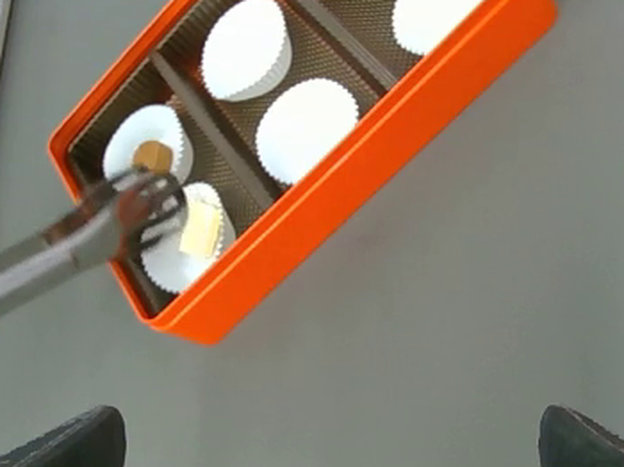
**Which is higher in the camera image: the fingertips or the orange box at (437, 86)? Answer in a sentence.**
In the camera image, the orange box at (437, 86) appears higher than the fingertips.

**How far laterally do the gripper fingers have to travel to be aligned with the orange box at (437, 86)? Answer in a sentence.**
Lining my fingers up with the orange box at (437, 86) takes a sideways move of 57 millimeters to the right.

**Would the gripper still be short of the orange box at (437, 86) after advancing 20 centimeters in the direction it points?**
yes

